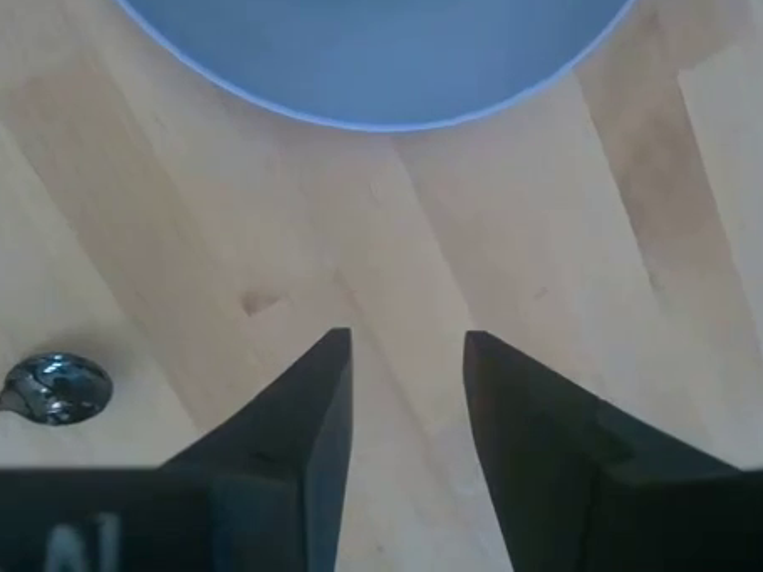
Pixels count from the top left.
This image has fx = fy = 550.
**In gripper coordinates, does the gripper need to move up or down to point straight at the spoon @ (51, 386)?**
down

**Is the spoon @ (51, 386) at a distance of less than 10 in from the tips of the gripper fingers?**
yes

